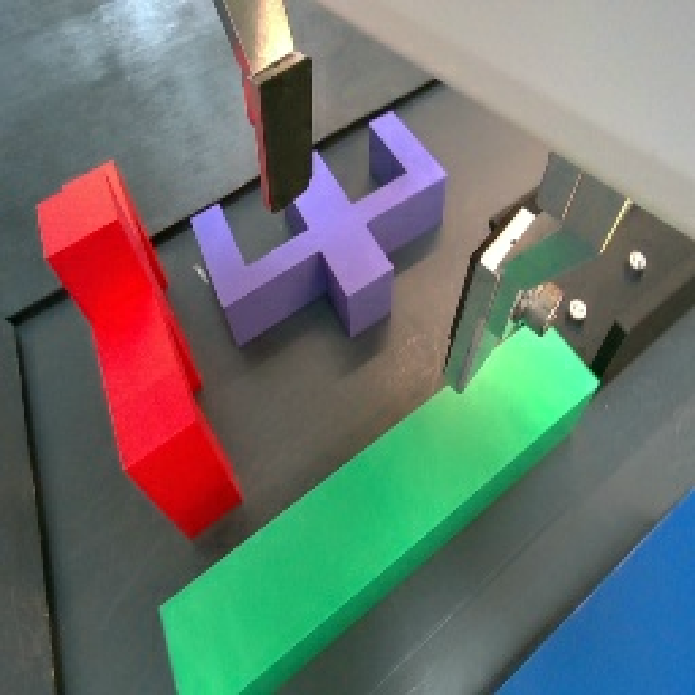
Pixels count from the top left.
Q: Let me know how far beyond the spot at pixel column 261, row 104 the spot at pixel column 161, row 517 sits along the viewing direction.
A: about 3.7 in
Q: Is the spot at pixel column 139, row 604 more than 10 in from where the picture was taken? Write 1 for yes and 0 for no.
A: 0
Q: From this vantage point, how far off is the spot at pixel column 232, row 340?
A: about 10.5 in
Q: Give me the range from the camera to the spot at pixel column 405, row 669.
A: about 7.1 in
